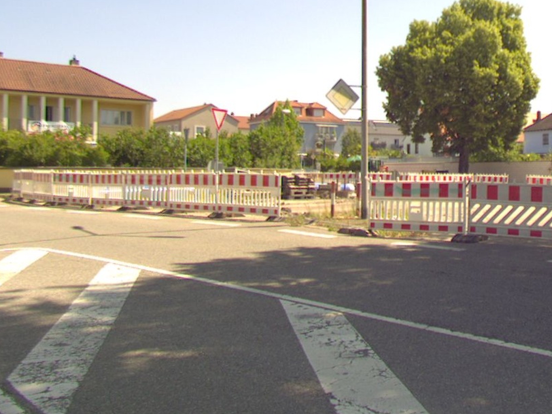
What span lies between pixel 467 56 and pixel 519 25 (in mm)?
6193

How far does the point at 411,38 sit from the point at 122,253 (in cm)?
3709

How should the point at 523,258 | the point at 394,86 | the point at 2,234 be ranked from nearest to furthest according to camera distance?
1. the point at 523,258
2. the point at 2,234
3. the point at 394,86

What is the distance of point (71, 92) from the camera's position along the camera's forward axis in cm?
5647

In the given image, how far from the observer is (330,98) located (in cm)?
1466

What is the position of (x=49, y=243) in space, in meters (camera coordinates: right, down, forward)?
(-3.82, 0.58, 12.90)

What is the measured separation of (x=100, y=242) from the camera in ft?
42.0

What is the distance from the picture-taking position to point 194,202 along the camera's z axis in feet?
58.7

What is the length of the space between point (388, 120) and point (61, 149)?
77.3ft

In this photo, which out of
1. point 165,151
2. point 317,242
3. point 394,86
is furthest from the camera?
point 394,86

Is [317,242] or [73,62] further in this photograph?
[73,62]

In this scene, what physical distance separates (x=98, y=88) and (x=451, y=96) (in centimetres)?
3087

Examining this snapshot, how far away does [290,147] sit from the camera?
132ft

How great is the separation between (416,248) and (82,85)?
169 ft

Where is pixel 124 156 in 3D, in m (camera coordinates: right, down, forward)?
(-7.16, -2.48, 35.09)

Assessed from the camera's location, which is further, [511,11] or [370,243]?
[511,11]

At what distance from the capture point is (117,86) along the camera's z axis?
196 feet

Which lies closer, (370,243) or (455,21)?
(370,243)

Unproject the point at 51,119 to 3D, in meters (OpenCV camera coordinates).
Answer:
(-17.02, -6.78, 57.01)

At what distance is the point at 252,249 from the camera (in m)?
11.2

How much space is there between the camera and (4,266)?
408 inches

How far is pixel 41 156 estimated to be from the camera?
33247 mm

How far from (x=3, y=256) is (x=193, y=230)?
12.6 ft
